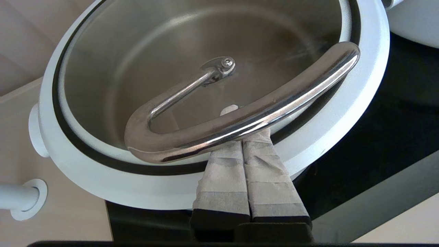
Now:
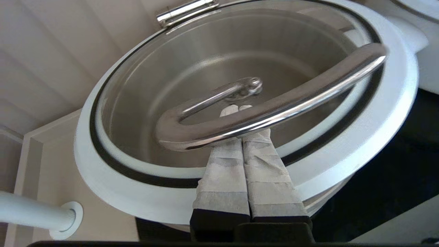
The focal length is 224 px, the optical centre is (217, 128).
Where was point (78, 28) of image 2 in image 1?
out of view
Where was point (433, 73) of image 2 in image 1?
[431, 21]
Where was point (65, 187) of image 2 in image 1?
[27, 164]
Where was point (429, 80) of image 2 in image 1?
[425, 31]
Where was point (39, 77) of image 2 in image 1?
out of view
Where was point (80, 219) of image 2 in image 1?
[44, 196]
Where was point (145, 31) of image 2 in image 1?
out of view
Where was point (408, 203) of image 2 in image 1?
[396, 165]
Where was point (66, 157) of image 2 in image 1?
[27, 133]
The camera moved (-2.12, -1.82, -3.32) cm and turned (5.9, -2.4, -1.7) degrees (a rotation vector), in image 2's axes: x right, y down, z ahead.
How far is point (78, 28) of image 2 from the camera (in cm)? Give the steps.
Match in image 1: out of view, so can't triangulate
Estimated depth ≈ 37.2 cm
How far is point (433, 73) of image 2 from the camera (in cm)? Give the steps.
Match in image 1: (431, 21)
Lens distortion: too large to triangulate
Estimated depth ≈ 29.9 cm
